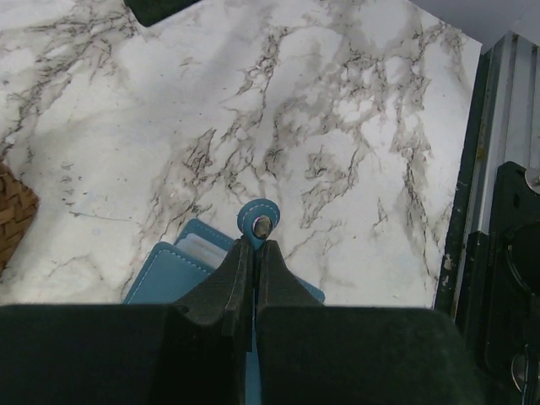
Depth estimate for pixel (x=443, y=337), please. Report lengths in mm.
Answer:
32 millimeters
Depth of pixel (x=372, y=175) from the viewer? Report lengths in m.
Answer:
0.276 meters
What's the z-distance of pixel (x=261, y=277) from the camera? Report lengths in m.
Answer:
0.099 meters
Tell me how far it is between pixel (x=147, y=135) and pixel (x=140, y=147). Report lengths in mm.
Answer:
11 millimeters
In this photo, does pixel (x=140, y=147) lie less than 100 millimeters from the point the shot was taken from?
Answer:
no
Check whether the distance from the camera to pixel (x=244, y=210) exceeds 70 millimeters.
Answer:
yes
